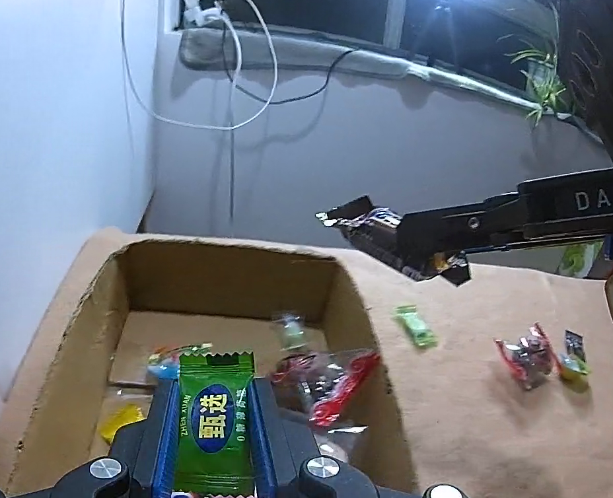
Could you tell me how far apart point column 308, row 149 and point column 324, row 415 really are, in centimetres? 65.7
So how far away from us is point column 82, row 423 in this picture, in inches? 7.0
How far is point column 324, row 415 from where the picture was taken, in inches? 7.3
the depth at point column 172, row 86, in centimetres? 67.8
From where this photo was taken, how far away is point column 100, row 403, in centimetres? 20.7
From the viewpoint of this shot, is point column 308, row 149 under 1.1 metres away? Yes
